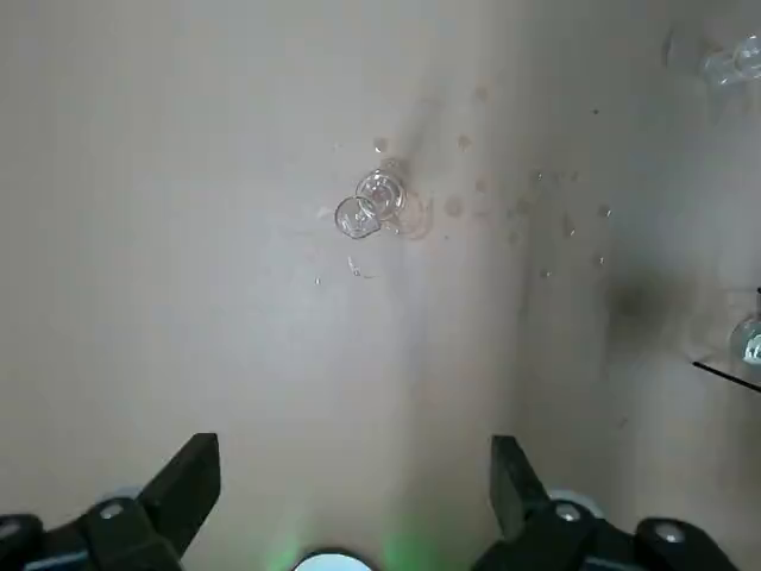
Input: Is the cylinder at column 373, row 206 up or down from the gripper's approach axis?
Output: up
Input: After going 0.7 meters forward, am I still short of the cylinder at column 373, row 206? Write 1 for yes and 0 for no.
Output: 0
